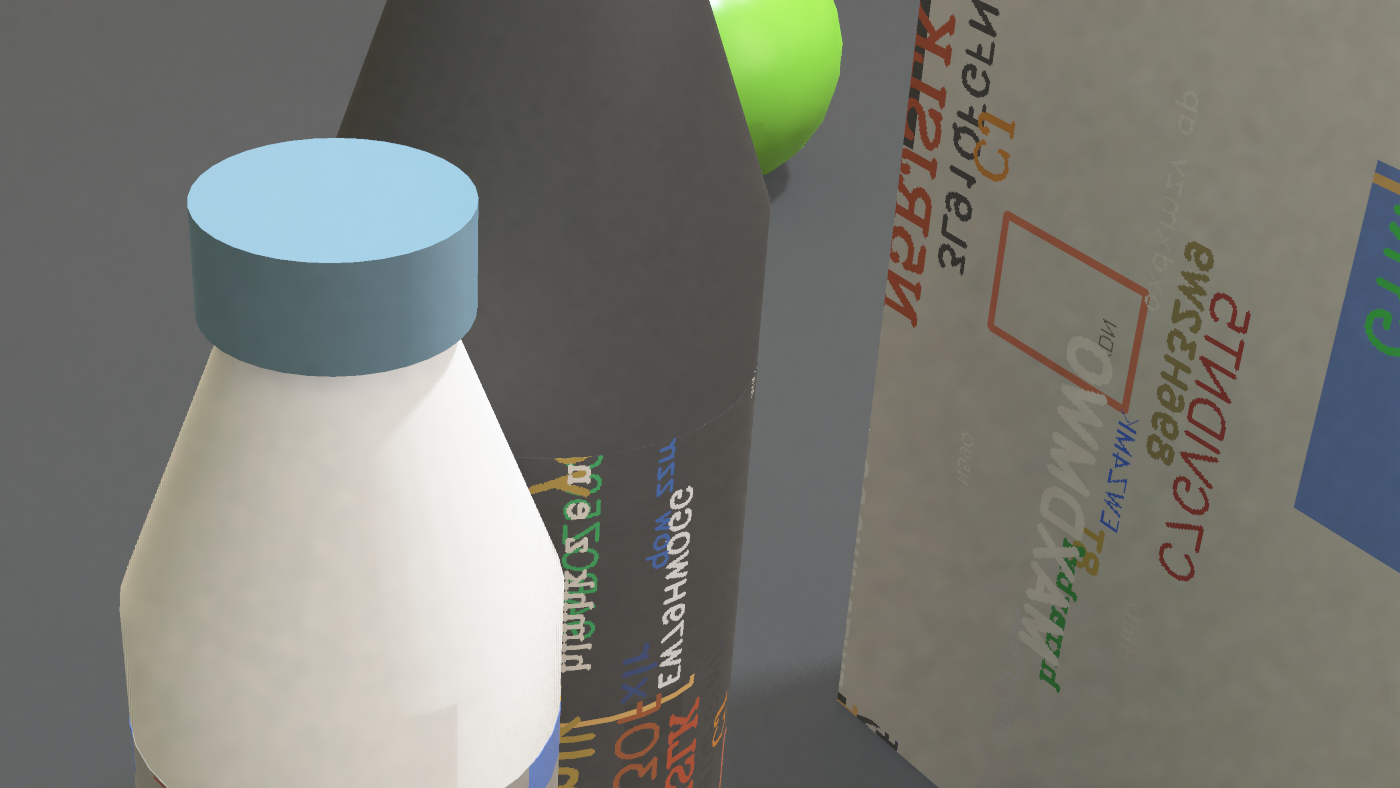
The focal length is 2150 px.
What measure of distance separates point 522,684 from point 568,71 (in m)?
0.073

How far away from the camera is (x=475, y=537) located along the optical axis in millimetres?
233

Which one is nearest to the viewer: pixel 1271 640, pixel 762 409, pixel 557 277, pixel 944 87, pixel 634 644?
pixel 557 277

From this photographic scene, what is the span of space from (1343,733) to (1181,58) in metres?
0.100

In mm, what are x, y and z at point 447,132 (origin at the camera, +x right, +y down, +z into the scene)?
(-30, -32, 259)

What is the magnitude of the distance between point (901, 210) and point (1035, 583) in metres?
0.066

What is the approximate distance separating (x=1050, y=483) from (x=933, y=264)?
4.1cm

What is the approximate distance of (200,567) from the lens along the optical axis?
0.752 ft

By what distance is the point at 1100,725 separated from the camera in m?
0.353

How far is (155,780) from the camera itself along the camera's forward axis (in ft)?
0.800

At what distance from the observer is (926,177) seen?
0.353 metres

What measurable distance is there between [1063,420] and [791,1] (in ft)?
0.847

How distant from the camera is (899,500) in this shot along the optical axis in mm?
383

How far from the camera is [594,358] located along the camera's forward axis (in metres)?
0.266

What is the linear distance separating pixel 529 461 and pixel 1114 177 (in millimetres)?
103

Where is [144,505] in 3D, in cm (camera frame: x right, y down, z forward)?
(-11.9, 2.4, 46.0)

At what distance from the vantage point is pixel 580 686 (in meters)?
0.292

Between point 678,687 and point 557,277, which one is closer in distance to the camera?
point 557,277

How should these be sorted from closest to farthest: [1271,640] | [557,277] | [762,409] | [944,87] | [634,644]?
1. [557,277]
2. [634,644]
3. [1271,640]
4. [944,87]
5. [762,409]

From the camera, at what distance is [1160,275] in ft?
1.036

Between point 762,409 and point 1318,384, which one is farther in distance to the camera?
point 762,409

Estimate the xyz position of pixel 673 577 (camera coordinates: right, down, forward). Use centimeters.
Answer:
(-0.4, 2.5, 29.1)

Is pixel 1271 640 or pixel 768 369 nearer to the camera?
pixel 1271 640
